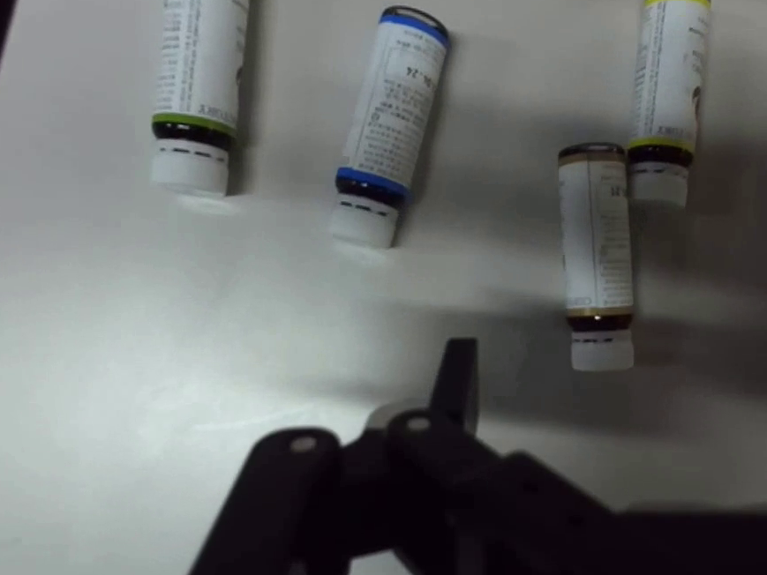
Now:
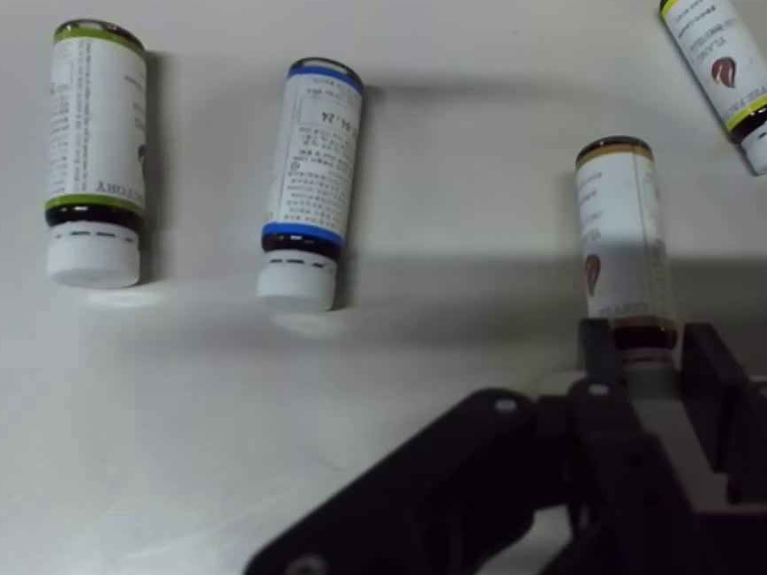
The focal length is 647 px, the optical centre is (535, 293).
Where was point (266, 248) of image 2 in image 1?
[339, 188]
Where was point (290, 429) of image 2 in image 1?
[338, 344]
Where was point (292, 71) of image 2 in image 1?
[385, 17]
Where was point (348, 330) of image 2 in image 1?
[399, 267]
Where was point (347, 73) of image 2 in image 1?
[436, 26]
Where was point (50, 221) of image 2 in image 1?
[156, 134]
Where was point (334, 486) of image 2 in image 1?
[367, 398]
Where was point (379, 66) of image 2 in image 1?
[468, 12]
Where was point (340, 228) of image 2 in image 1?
[406, 180]
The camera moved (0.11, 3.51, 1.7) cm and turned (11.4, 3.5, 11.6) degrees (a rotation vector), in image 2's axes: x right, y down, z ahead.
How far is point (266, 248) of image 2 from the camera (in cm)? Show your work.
In image 1: (339, 188)
Lens distortion: small
With the camera's turn undone = (339, 188) rotated by (-11.4, -3.5, -11.6) degrees = (292, 362)
Parallax in y = 362 - 248 = 114 px
Pixels from centre = 362 - 293 = 69 px
Depth = (focal length * move down - pixels from centre * move ahead) / parallax = (647 * 3.51 - 69 * 1.7) / 114 = (2270.97 - 117.3) / 114 = 2153.67 / 114 = 18.9 cm
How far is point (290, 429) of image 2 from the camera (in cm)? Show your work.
In image 1: (338, 344)
Lens distortion: small
With the camera's turn undone = (338, 344) rotated by (-11.4, -3.5, -11.6) degrees = (313, 525)
Parallax in y = 525 - 429 = 96 px
Pixels from centre = 525 - 293 = 232 px
Depth = (focal length * move down - pixels from centre * move ahead) / parallax = (647 * 3.51 - 232 * 1.7) / 96 = (2270.97 - 394.4) / 96 = 1876.57 / 96 = 19.5 cm
